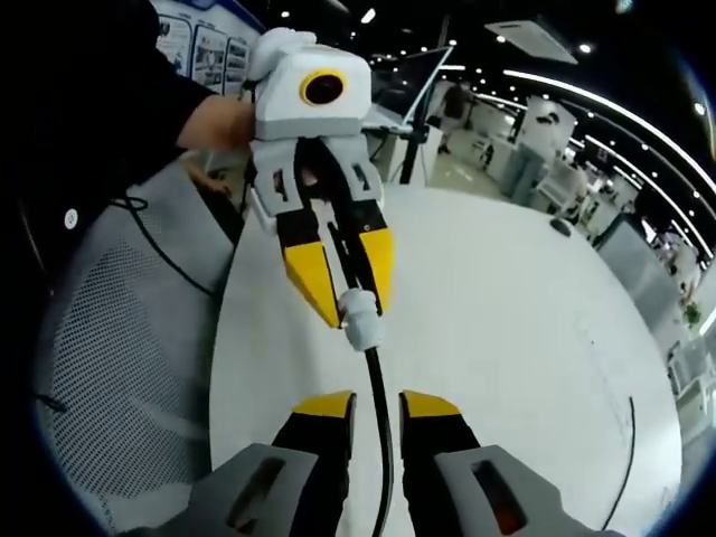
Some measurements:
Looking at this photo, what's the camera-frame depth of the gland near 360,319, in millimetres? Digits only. 120
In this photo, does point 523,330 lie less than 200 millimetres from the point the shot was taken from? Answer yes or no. No.
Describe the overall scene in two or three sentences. A person at the upper left works with a white and grey gripper over a white table, and its jaws hold a white fitting with a black cable running from it. A second pair of jaws reaches in from the bottom of the picture. Behind the table is a large, brightly lit indoor workspace with people, desks and strip lights on a dark ceiling.
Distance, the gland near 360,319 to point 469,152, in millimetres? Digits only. 5108
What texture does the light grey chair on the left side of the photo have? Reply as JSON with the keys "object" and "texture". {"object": "chair", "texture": "mesh with many small holes"}
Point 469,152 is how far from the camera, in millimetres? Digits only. 4023
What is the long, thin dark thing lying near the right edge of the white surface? A black cable or cord
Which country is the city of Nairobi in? Kenya
